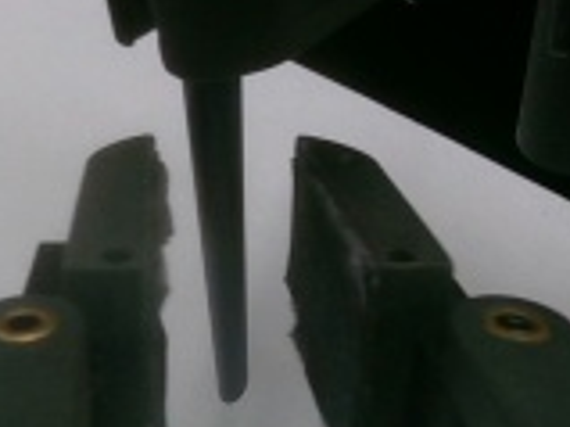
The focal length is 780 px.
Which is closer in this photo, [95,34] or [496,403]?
[496,403]

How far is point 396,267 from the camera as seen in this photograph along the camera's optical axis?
7.5 cm

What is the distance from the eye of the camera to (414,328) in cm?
7.6

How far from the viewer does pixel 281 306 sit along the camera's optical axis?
10.56 inches

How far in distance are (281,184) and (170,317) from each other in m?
0.11

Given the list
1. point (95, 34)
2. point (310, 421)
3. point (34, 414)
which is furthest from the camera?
point (95, 34)

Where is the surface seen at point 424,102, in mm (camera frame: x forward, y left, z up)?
(1160, -196, 162)

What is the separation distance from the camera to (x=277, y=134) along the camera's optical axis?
0.38 meters

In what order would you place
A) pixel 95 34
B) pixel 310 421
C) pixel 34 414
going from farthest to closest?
pixel 95 34, pixel 310 421, pixel 34 414

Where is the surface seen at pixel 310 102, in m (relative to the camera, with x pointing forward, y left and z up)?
(0.428, -0.012, 0.061)

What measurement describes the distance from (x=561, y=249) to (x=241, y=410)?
24.6 centimetres

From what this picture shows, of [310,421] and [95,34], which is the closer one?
[310,421]

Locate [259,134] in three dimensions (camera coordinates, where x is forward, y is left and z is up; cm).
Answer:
(36.7, 1.3, 3.7)

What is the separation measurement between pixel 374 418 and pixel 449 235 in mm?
300

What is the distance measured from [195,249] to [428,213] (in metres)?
0.14

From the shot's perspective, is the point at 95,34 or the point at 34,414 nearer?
the point at 34,414

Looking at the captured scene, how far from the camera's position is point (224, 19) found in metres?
0.07

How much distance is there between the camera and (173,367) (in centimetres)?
22.3

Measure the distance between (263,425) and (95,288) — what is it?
6.25 inches

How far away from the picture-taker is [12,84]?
0.30 meters

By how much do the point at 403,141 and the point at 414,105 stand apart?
2.445ft

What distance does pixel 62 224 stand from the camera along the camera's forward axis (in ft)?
0.82

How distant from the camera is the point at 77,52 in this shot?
0.35m
